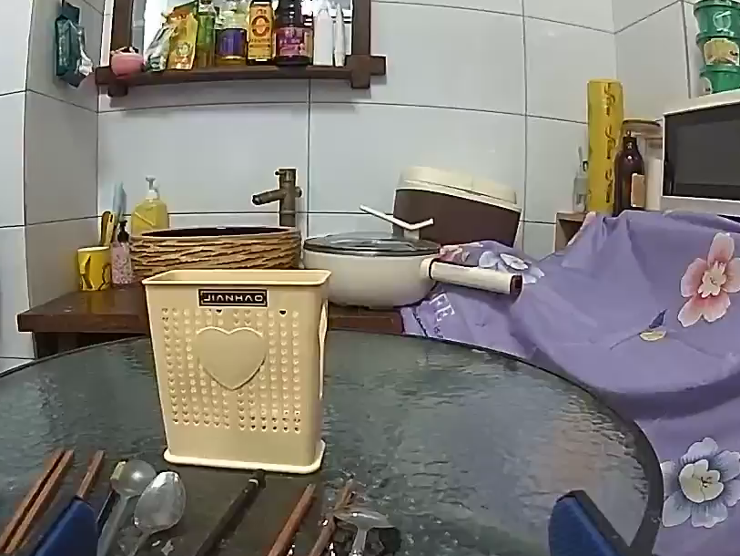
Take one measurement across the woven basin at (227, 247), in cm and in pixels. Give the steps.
Actual span ≈ 35.2 cm
Opposite edges: (133, 256), (300, 244)
Span in pixels = √((300 - 133)² + (256 - 244)²) = 167 px
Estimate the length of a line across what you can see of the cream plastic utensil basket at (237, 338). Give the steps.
Actual span ≈ 13.5 cm
Opposite edges: (156, 366), (322, 372)
Span in pixels = √((322 - 156)² + (372 - 366)²) = 166 px
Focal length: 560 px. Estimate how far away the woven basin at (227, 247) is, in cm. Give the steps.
Distance from the camera = focal length · actual span / span in pixels = 560 · 35.2 / 167 = 118.0 cm
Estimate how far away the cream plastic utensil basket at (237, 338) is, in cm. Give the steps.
Distance from the camera = focal length · actual span / span in pixels = 560 · 13.5 / 166 = 45.5 cm
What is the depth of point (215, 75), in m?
1.320
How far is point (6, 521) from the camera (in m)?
0.352
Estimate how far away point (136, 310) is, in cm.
111.0
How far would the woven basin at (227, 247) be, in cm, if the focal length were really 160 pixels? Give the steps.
Distance from the camera = focal length · actual span / span in pixels = 160 · 35.2 / 167 = 33.7 cm
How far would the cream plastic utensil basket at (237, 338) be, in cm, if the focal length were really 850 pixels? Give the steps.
Distance from the camera = focal length · actual span / span in pixels = 850 · 13.5 / 166 = 69.1 cm
